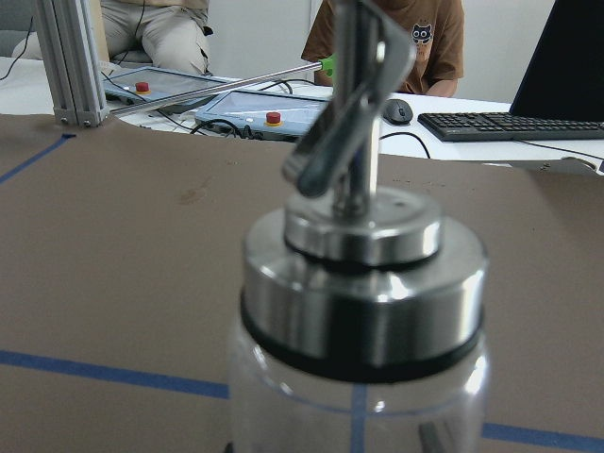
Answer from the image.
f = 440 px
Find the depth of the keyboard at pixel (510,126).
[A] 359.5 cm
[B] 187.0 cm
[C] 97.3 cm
[C] 97.3 cm
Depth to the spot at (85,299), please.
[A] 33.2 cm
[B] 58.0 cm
[A] 33.2 cm
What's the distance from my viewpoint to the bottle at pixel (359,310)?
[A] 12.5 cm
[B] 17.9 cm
[B] 17.9 cm
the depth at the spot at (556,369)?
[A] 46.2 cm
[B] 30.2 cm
[B] 30.2 cm
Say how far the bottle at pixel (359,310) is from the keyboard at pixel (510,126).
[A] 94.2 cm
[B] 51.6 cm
[A] 94.2 cm
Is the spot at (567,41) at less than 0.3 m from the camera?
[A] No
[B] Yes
[A] No
